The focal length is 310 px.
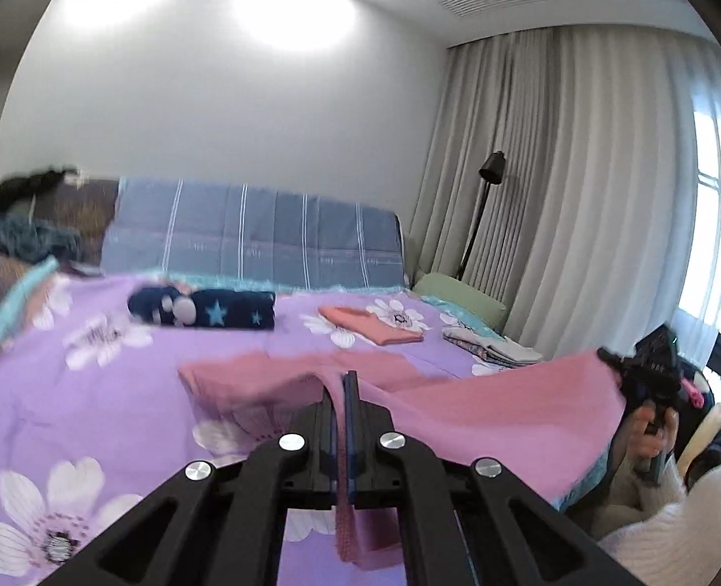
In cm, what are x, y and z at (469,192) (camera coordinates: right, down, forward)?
(64.9, -59.4, 167.7)

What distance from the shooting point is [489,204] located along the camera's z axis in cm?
153.9

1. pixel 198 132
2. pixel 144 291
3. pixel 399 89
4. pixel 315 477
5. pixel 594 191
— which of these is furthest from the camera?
pixel 399 89

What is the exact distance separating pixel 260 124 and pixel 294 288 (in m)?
0.891

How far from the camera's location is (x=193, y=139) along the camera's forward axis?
1.214 metres

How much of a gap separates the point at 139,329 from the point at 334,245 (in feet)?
3.506

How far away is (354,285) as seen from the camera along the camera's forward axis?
1484 mm

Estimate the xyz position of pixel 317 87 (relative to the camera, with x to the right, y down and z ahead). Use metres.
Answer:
(-0.224, -1.162, 1.445)

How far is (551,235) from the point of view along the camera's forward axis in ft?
4.226

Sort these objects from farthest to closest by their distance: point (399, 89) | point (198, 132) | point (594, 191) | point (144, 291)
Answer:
point (399, 89) > point (198, 132) > point (594, 191) > point (144, 291)

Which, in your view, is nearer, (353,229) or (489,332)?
(489,332)

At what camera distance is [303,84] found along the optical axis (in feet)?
4.598

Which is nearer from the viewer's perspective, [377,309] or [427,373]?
[427,373]

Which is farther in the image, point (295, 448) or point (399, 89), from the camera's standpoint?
point (399, 89)

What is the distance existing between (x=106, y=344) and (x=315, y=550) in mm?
555

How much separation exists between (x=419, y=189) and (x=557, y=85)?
3.933ft

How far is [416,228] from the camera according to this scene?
204.7 cm

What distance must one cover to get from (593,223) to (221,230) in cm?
165.6

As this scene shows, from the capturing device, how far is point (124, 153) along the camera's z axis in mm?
1039

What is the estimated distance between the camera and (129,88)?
942 mm

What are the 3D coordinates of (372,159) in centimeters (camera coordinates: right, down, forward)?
(8.3, -81.8, 176.8)

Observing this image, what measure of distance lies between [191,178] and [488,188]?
5.098 feet

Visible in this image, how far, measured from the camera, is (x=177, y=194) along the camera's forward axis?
3.673 ft
